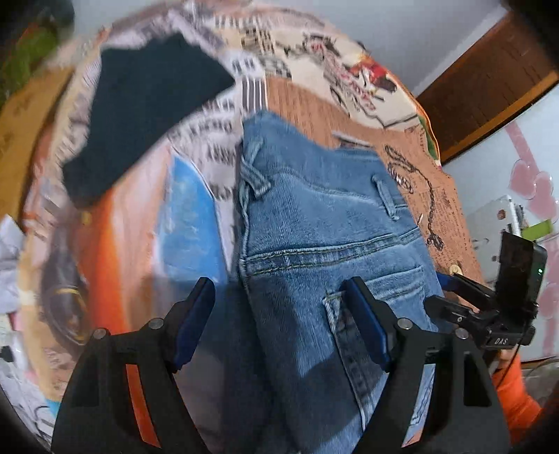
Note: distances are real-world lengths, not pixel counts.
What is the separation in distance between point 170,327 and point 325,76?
401 millimetres

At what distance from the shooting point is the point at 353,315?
9.5cm

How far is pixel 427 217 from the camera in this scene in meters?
0.31

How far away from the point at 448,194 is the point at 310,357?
0.42m

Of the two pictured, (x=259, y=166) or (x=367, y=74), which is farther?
(x=367, y=74)

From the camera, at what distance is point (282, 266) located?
107mm

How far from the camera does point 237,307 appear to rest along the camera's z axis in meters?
0.13

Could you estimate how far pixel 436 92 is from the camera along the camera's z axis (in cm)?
139.8

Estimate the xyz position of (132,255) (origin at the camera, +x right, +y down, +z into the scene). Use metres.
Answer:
(-0.107, 0.022, 0.128)

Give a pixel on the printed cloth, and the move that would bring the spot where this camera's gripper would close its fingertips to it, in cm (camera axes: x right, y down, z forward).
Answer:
(314, 105), offset (4.7, -20.0, 12.9)

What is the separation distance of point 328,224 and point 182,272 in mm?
98

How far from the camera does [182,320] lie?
7.2 centimetres

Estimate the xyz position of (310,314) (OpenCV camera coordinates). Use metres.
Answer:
(0.014, 0.043, 0.097)

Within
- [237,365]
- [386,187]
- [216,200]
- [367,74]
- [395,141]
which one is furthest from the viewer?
[367,74]

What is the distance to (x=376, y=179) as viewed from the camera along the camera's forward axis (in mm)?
184

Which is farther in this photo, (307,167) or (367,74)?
(367,74)

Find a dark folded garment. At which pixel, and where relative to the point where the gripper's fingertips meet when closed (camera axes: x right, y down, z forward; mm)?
[140,115], offset (-163, -163, 56)

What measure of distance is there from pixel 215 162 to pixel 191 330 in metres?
0.13

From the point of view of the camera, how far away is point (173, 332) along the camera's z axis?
65 millimetres
